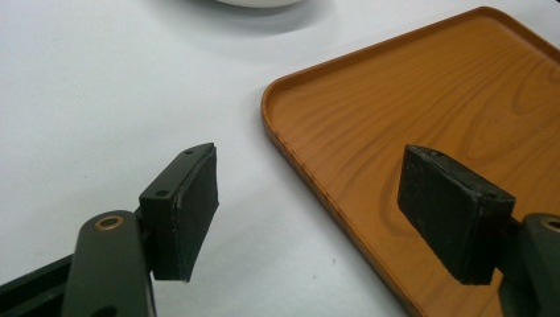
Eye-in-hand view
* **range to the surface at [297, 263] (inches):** 5.9
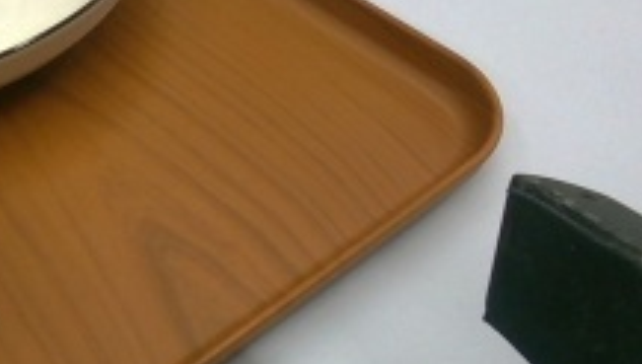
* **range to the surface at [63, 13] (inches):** 9.4
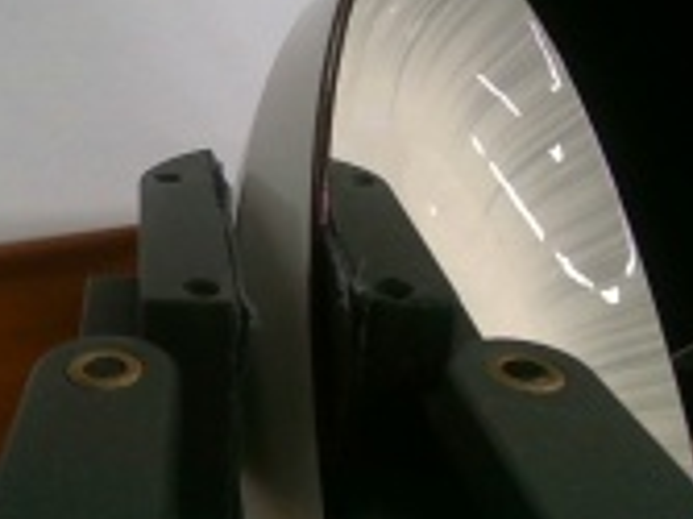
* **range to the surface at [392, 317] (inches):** 3.3
